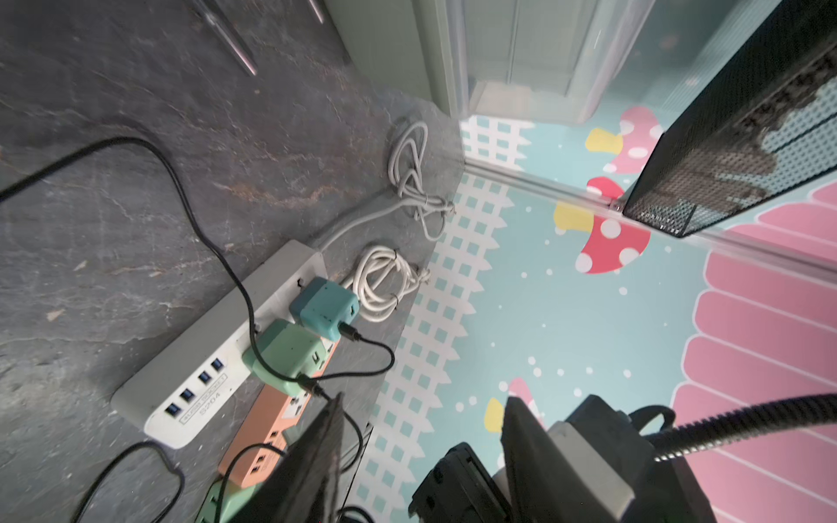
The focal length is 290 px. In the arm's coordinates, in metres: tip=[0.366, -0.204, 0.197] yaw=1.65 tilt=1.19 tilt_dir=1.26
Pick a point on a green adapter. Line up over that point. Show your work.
Green adapter: pixel (282, 353)
Spot straight below the gripper: (85, 250)
Gap right in the picture ≈ 0.022 m
Gap up in the picture ≈ -0.104 m
Picture right, in the arm's axes = (cos(yaw), sin(yaw)) = (cos(1.65), sin(1.65)) = (-0.079, 0.997)
Picture up, in the arm's axes = (-sin(yaw), cos(yaw)) = (-0.997, -0.079)
Move = gap right × picture right + gap up × picture up = 0.022 × (-0.079, 0.997) + (-0.104) × (-0.997, -0.079) = (0.102, 0.030) m
Goal = tip + move = (0.366, -0.204) + (0.102, 0.030) = (0.468, -0.174) m
Distance to move = √(0.102² + 0.030²) = 0.106 m
Lined up to begin with (within 0.02 m)? 0.106 ≥ 0.02, so no
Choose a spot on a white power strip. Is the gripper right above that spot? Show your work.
White power strip: pixel (204, 376)
Spot straight below the gripper: (85, 250)
Gap right in the picture ≈ -0.013 m, after correcting for the viewing angle (in raw pixels, the point is right of the landing spot)
Gap up in the picture ≈ -0.091 m
Picture right, in the arm's axes = (cos(yaw), sin(yaw)) = (cos(1.65), sin(1.65)) = (-0.079, 0.997)
Picture up, in the arm's axes = (-sin(yaw), cos(yaw)) = (-0.997, -0.079)
Move = gap right × picture right + gap up × picture up = -0.013 × (-0.079, 0.997) + (-0.091) × (-0.997, -0.079) = (0.092, -0.006) m
Goal = tip + move = (0.366, -0.204) + (0.092, -0.006) = (0.458, -0.210) m
Distance to move = √(0.092² + (-0.006)²) = 0.092 m
Lined up (within 0.02 m)? 0.092 ≥ 0.02, so no
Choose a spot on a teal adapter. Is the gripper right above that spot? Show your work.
Teal adapter: pixel (324, 307)
Spot straight below the gripper: (85, 250)
Gap right in the picture ≈ 0.068 m
Gap up in the picture ≈ -0.110 m
Picture right, in the arm's axes = (cos(yaw), sin(yaw)) = (cos(1.65), sin(1.65)) = (-0.079, 0.997)
Picture up, in the arm's axes = (-sin(yaw), cos(yaw)) = (-0.997, -0.079)
Move = gap right × picture right + gap up × picture up = 0.068 × (-0.079, 0.997) + (-0.110) × (-0.997, -0.079) = (0.104, 0.076) m
Goal = tip + move = (0.366, -0.204) + (0.104, 0.076) = (0.470, -0.128) m
Distance to move = √(0.104² + 0.076²) = 0.129 m
Lined up (within 0.02 m)? 0.129 ≥ 0.02, so no
